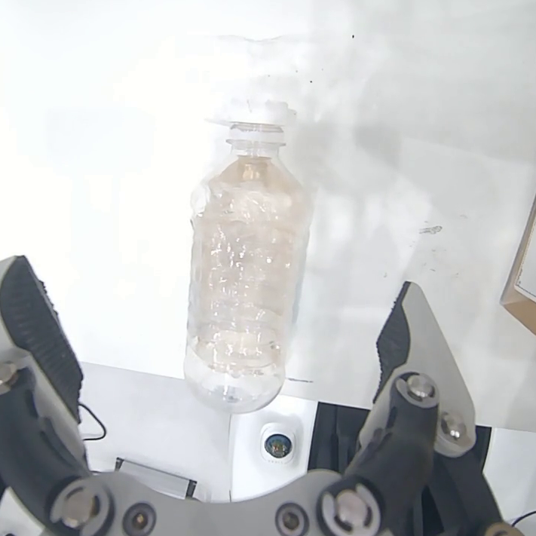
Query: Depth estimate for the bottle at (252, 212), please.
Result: Around 18.1cm.
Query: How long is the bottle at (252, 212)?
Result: Around 17.1cm.
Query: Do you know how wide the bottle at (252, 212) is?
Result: Around 6.2cm.
